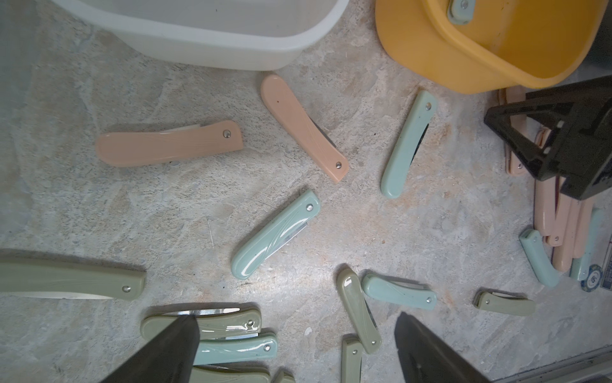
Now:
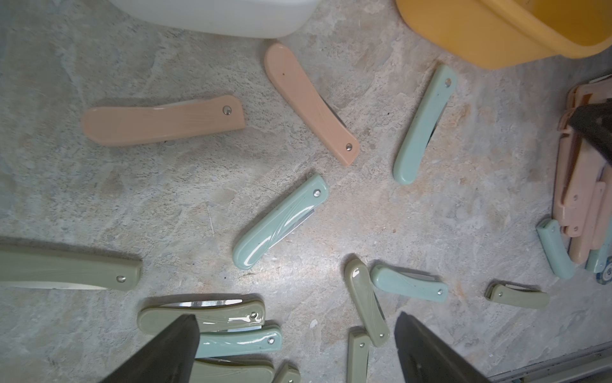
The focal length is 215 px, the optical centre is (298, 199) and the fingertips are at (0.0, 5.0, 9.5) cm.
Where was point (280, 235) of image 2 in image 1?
[276, 246]
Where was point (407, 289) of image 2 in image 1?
[397, 298]
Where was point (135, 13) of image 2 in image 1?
[146, 52]
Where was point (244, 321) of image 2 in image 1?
[241, 329]
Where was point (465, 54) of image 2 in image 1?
[443, 81]
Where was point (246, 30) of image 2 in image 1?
[244, 65]
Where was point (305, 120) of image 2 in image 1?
[298, 141]
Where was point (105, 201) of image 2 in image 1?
[113, 216]
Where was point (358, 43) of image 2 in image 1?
[345, 72]
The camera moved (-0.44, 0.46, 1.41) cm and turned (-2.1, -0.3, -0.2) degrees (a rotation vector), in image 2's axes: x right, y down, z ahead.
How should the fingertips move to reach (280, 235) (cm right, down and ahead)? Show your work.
In image 1: (276, 246)
Lens distortion: small
Without the rotation = (276, 246) rotated by (2.1, 0.3, 0.2) degrees = (277, 238)
Disparity in x = 277 − 280 = -3 px, too small to triangulate
Depth ≈ 17.7 cm
Right of the camera ≈ -1.5 cm
Down from the camera ≈ 2.7 cm
From the fingertips = (right, down, depth) − fingertips = (-1.5, 2.7, 17.7) − (0.0, 5.0, 9.5) = (-1.5, -2.3, 8.2) cm
Between the fingers? no
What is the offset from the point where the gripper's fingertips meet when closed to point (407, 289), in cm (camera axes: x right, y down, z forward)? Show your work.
In image 1: (397, 298)
Lens distortion: small
Without the rotation = (397, 298) rotated by (2.1, 0.3, 0.2) degrees = (396, 289)
Disparity in x = 396 − 407 = -11 px
Pixels from centre = 396 − 298 = 98 px
Depth = (focal length × move right − pixels from centre × move ahead) ÷ disparity = (215 × (-0.44) − 98 × 1.41) ÷ (-11) = (-94.6 − 138.18) ÷ (-11) = -232.78 ÷ (-11) = 21.2 cm
Right of the camera ≈ 10.7 cm
Down from the camera ≈ 8.3 cm
From the fingertips = (right, down, depth) − fingertips = (10.7, 8.3, 21.2) − (0.0, 5.0, 9.5) = (10.7, 3.3, 11.7) cm
Between the fingers? no
